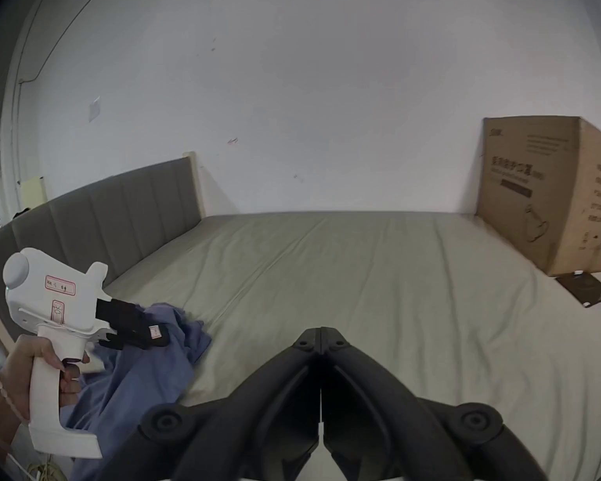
What is the distance between the point at 466,187 and the point at 481,126, measured point to point, in cm? A rough figure will do.
About 32cm
How far is the point at 481,126 from where the picture was taken, in cm? A rough figure will do.
About 72cm
From the camera, how far is the point at 466,187, in cm? A rough figure will do.
About 87cm
Measure the point at 166,342 to the point at 172,77, straight line. Use cm. A rough figure will do.
About 139cm
Is the point at 487,201 more in the foreground than the point at 172,77?
Yes
What's the camera depth reading for the point at 166,342, in cm? A rough figure will do.
About 27cm
Is the point at 329,125 located more distant from the camera compared to the point at 342,330?
Yes
